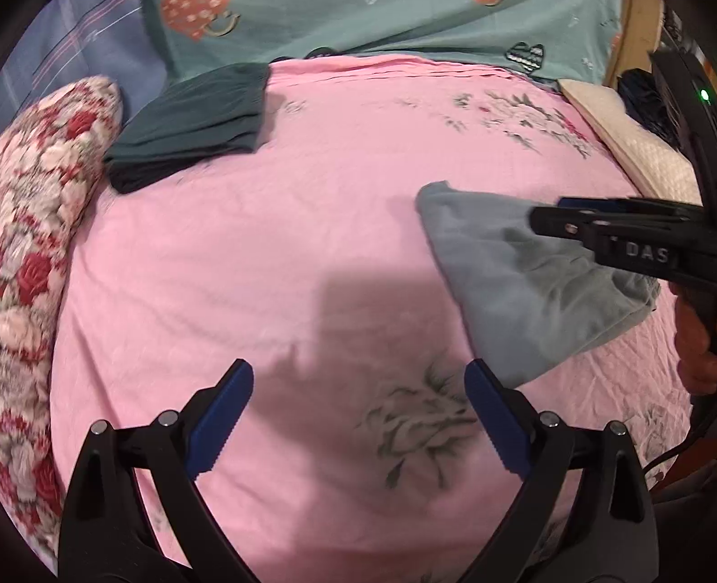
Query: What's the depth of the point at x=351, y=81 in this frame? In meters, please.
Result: It's 0.373 meters away.
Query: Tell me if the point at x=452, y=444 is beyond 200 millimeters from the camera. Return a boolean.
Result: false
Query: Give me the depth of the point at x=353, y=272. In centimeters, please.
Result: Approximately 21.5 centimeters.
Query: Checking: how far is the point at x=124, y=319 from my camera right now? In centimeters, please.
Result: Its depth is about 19.6 centimeters.
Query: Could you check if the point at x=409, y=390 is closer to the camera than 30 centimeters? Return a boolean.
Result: true
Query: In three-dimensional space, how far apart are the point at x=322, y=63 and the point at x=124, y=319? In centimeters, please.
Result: Best guess: 48.3 centimeters.
